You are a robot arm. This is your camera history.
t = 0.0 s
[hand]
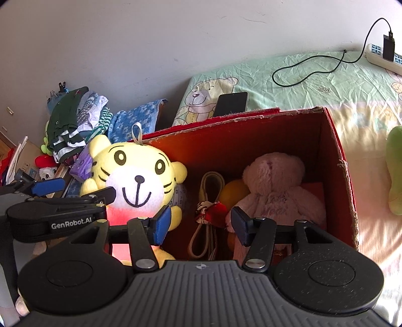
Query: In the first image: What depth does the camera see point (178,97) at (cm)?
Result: It's 68.2 cm away.
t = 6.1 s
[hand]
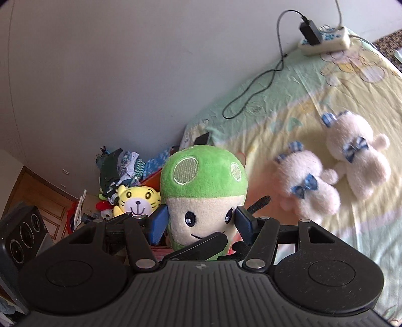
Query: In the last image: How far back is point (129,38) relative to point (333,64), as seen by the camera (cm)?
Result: 19.9 cm behind.
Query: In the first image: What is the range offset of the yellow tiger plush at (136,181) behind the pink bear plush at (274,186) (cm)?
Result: Around 3.2 cm, I think.
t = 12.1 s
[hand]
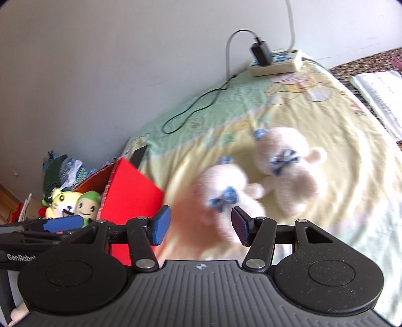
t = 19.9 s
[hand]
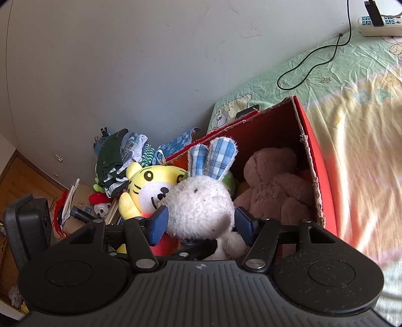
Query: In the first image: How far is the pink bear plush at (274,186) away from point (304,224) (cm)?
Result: About 9.9 cm, straight-line.
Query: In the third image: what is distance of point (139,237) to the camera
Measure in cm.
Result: About 7.5 cm.
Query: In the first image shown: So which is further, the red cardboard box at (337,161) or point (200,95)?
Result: I'd go with point (200,95).
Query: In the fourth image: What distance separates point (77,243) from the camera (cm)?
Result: Estimated at 6.5 cm.
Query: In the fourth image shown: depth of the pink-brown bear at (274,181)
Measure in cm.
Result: The pink-brown bear at (274,181) sits about 19.6 cm away.
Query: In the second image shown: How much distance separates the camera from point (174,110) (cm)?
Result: Depth: 80.4 cm.
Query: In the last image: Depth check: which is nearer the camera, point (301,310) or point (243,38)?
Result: Point (301,310) sits closer.
